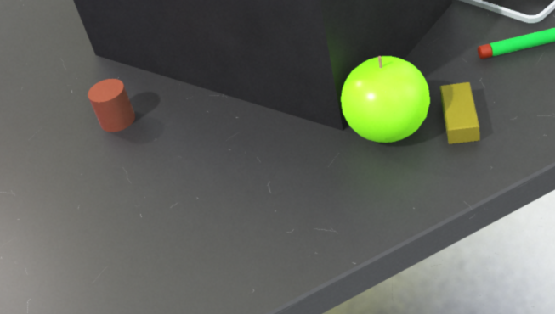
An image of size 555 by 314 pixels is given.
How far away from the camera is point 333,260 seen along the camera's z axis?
62.1cm

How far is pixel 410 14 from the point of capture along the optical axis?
0.764 meters

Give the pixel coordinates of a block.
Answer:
(459, 113)

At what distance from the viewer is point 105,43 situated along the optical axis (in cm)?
85.5

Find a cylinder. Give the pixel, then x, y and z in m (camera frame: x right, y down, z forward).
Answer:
(111,105), at (-0.147, -0.046, 0.762)

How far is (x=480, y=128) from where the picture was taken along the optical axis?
0.694m

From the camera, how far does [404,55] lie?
0.777 metres

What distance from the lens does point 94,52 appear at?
87.8 centimetres

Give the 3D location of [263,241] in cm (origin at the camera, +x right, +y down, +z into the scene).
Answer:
(-1.1, 6.4, 64.8)

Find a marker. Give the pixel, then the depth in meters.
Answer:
(533,39), 0.750 meters

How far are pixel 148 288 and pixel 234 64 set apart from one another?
0.222 meters

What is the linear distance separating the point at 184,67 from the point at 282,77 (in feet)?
0.395

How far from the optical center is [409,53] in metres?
0.784

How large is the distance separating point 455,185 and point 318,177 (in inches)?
4.24

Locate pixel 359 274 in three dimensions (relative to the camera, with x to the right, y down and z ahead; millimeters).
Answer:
(59, 84, 617)

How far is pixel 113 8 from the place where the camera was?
0.806 metres
